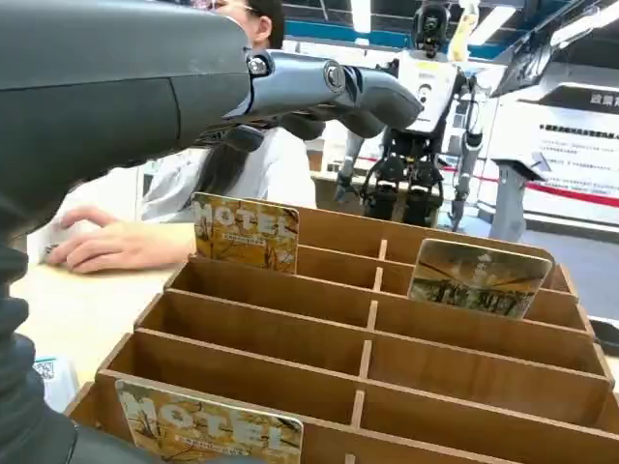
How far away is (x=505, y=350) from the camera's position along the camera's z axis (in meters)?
0.208

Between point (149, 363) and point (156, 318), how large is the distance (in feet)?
0.075

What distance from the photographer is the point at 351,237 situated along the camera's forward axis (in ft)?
0.865

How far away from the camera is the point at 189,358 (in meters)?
0.177

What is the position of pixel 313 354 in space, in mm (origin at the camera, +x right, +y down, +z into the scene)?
(2, 58, 197)

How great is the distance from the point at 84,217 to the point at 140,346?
404 mm

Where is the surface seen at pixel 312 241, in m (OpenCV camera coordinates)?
(0.002, 0.006, 0.266)

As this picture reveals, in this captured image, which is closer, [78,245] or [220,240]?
[220,240]

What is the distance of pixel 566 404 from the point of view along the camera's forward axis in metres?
0.183

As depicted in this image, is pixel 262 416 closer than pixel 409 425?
Yes

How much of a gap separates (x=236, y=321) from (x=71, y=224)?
41.0 cm

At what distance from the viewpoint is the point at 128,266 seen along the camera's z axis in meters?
0.494

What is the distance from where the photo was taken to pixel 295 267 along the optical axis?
220mm

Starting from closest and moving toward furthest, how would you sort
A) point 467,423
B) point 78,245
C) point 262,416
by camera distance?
point 262,416
point 467,423
point 78,245

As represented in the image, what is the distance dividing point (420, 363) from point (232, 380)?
85 mm

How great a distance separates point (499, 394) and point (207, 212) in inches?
6.53

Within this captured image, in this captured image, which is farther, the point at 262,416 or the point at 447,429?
the point at 447,429

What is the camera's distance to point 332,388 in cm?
16.9

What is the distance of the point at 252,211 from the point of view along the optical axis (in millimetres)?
208

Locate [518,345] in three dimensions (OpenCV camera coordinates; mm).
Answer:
(106, 57, 206)

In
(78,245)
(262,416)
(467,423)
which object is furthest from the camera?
(78,245)

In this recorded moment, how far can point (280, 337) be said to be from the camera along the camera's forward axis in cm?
19.9

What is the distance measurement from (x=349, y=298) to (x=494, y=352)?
3.10 inches
